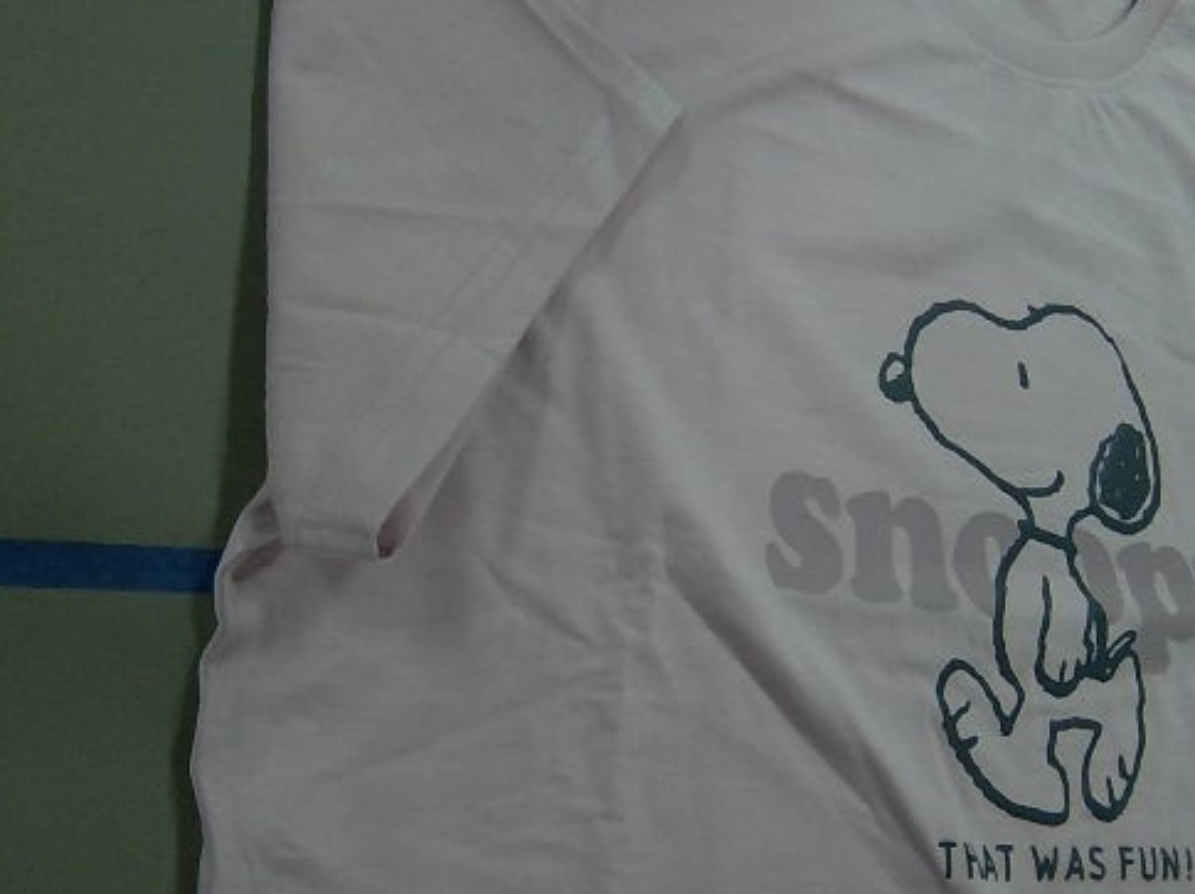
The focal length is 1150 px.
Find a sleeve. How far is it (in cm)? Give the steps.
Position in the image: (459, 129)
Edge pixels: (269, 216), (602, 221)
Apparent size = √((602 - 269)² + (221 - 216)²) = 333 px
True size ≈ 9.1 cm
Depth = focal length × true size / apparent size = 1150 × 9.1 / 333 = 31.4 cm
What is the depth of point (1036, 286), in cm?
39.4
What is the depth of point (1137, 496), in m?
0.391
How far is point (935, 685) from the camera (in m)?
0.335
